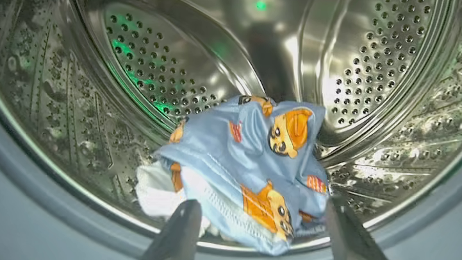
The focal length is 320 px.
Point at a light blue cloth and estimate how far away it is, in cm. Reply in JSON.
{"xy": [245, 142], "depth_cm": 23.9}
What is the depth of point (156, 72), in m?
0.45
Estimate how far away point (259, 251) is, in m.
0.22
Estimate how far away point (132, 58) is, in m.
0.44
